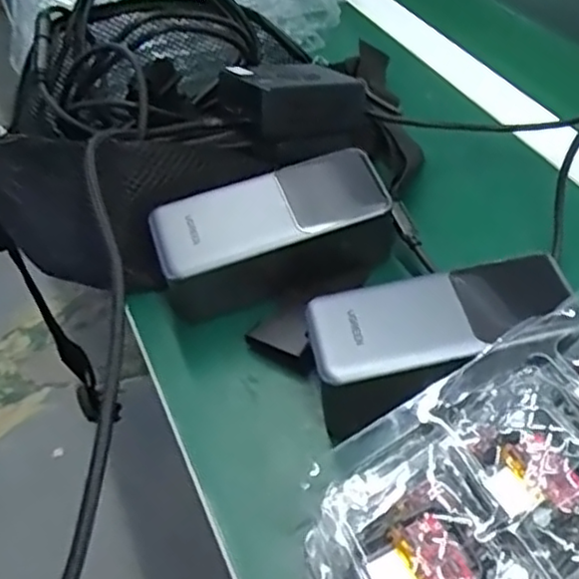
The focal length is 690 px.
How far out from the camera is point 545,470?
0.257 m

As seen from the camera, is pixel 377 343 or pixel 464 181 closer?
pixel 377 343

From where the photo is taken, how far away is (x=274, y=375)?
376mm

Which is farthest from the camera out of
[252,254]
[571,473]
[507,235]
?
[507,235]

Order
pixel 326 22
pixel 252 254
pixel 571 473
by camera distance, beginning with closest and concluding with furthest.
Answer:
1. pixel 571 473
2. pixel 252 254
3. pixel 326 22

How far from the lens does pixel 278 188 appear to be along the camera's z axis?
386 millimetres

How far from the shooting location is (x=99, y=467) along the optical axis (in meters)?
0.260

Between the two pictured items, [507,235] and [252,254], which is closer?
[252,254]

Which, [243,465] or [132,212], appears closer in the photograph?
[243,465]

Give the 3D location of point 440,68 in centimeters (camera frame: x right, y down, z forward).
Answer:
(15.7, -22.9, 68.6)

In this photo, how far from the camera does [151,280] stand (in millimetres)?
428

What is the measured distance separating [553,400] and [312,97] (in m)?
0.260

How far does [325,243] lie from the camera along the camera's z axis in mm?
388

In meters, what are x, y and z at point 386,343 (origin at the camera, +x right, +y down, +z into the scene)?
(0.046, 0.025, 0.321)

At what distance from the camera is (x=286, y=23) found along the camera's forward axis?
0.626m

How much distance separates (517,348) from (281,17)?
1.482 feet

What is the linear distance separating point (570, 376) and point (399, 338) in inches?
3.12

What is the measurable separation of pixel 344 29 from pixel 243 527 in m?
0.457

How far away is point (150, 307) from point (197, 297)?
0.134ft

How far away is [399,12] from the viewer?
0.659 m

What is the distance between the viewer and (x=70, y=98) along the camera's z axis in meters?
0.473

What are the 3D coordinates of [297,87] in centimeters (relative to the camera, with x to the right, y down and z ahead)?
(0.5, -12.9, 43.3)

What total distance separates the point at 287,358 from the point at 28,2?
498 mm
